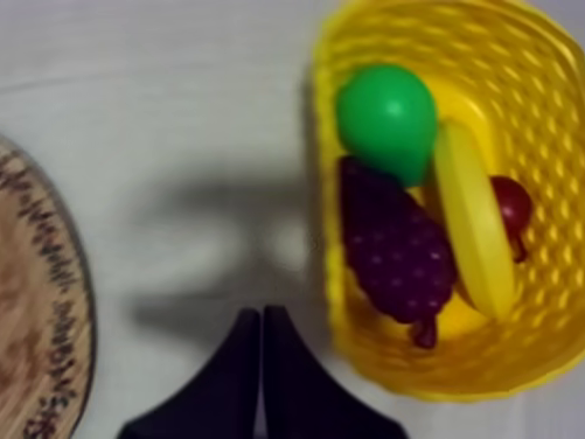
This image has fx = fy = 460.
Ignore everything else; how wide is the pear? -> 6.7 cm
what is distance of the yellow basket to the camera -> 24.6 cm
